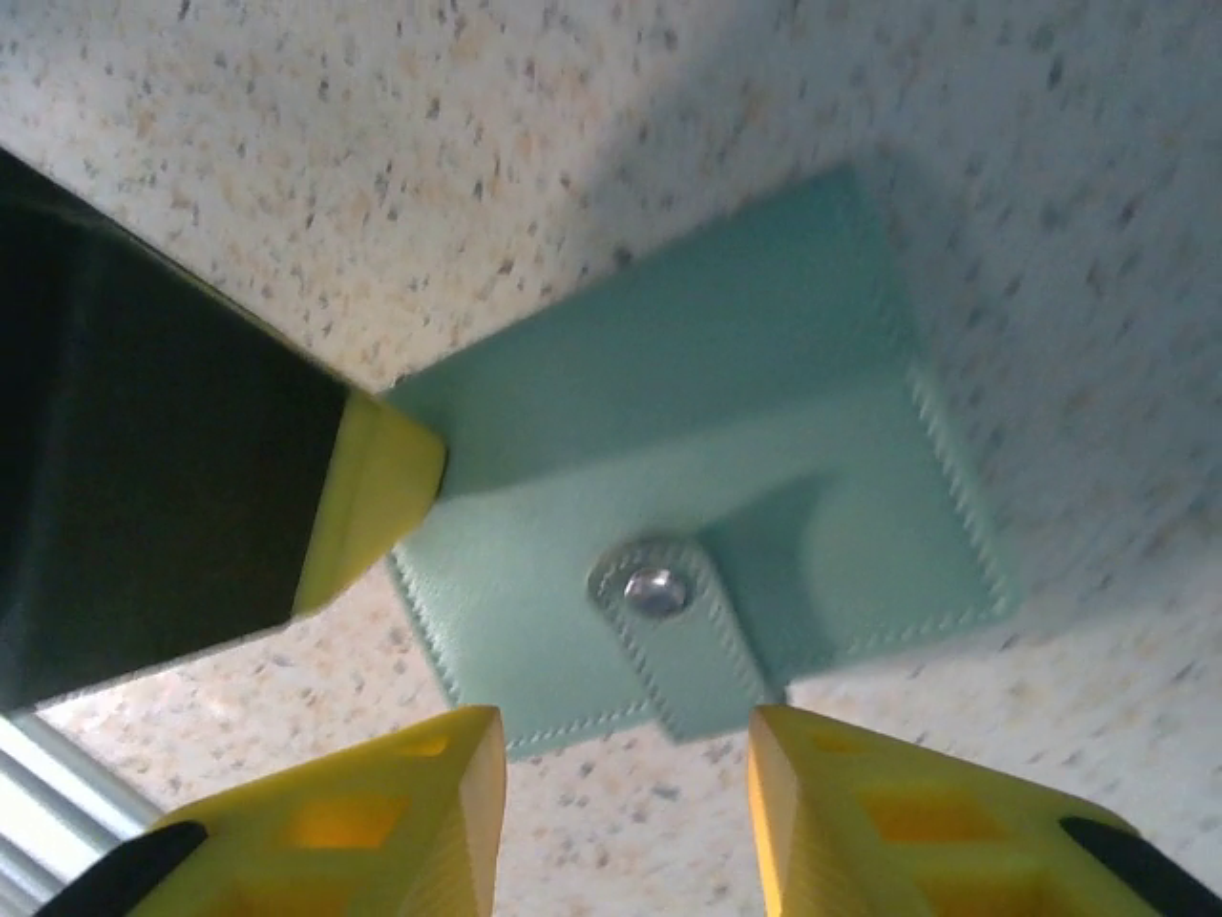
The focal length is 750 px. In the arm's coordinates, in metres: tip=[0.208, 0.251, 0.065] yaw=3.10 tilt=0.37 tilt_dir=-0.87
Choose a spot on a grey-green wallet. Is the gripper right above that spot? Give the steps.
Grey-green wallet: at (711, 501)
Spot straight below the gripper: (676, 634)
Offset right in the image ≈ 0.005 m
Offset up in the image ≈ 0.023 m
Image right, in the arm's axes = (cos(yaw), sin(yaw)) = (cos(3.10), sin(3.10)) = (-0.999, 0.042)
Image up, in the arm's axes = (-sin(yaw), cos(yaw)) = (-0.042, -0.999)
Move = offset right * image right + offset up * image up = 0.005 * (-0.999, 0.042) + 0.023 * (-0.042, -0.999) = (-0.006, -0.023) m
Target = tip + move = (0.208, 0.251) + (-0.006, -0.023) = (0.202, 0.228) m
Length of the move = sqrt((-0.006)^2 + (-0.023)^2) = 0.024 m
Lined up (within 0.02 m)? 0.024 >= 0.02, so no
